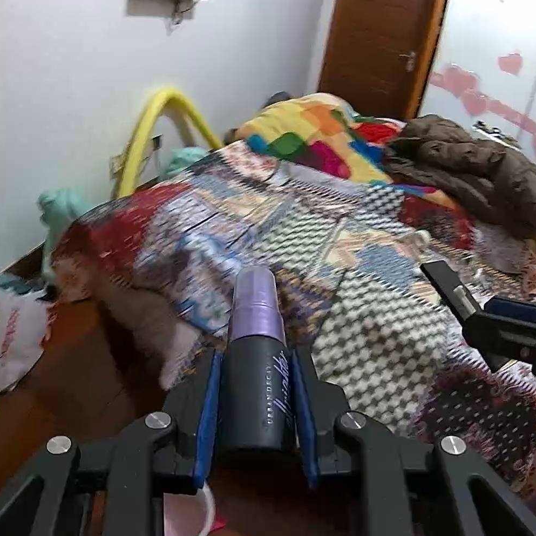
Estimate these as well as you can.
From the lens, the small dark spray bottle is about 9.9cm away.
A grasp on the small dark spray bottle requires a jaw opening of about 2.3cm.
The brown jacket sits 68.3cm from the camera.
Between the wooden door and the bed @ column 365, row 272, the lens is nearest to the bed.
